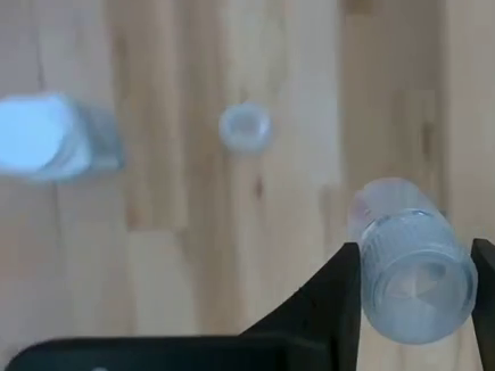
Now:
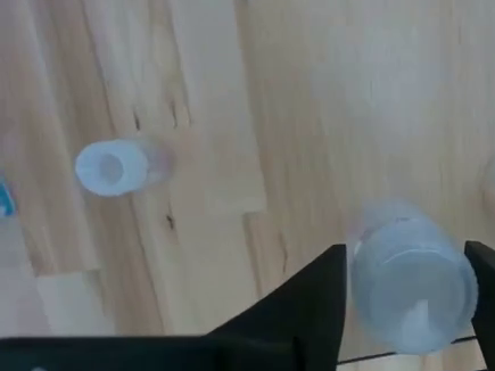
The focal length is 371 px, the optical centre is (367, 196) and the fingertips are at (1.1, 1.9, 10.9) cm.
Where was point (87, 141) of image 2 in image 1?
[196, 108]
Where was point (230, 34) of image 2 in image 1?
[328, 35]
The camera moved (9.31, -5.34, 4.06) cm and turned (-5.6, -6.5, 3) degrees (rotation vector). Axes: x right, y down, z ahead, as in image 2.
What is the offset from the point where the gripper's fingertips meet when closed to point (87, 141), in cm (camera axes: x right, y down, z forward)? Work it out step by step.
Same point in image 1: (196, 108)
Lens distortion: small
Without the rotation = (196, 108) rotated by (5.6, 6.5, -3) degrees = (236, 82)
Parallax in x = 236 - 87 = 149 px
Pixels from centre = 236 - 367 = -131 px
Depth = (focal length * move right - pixels from centre * move ahead) / parallax = (371 * 9.31 - (-131) * 4.06) / 149 = (3454.01 - (-531.86)) / 149 = 3985.87 / 149 = 26.8 cm
Right of the camera ≈ -20.6 cm
Down from the camera ≈ -4.0 cm
Offset = (right, down, depth) - fingertips = (-20.6, -4.0, 26.8) - (1.1, 1.9, 10.9) = (-21.7, -5.9, 15.9) cm
Between the fingers? no
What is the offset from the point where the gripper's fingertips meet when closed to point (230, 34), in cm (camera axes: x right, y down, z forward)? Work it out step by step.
Same point in image 1: (328, 35)
Lens distortion: small
Without the rotation = (328, 35) rotated by (5.6, 6.5, -3) degrees = (360, -8)
Parallax in x = 360 - 230 = 130 px
Pixels from centre = 360 - 367 = -7 px
Depth = (focal length * move right - pixels from centre * move ahead) / parallax = (371 * 9.31 - (-7) * 4.06) / 130 = (3454.01 - (-28.42)) / 130 = 3482.43 / 130 = 26.8 cm
Right of the camera = (x - centre x) * depth / focal length = (230 - 367) * 26.8 / 371 = -9.9 cm
Down from the camera = (y - centre y) * depth / focal length = (34 - 196) * 26.8 / 371 = -11.7 cm
Offset = (right, down, depth) - fingertips = (-9.9, -11.7, 26.8) - (1.1, 1.9, 10.9) = (-11.0, -13.6, 15.9) cm
Between the fingers? no
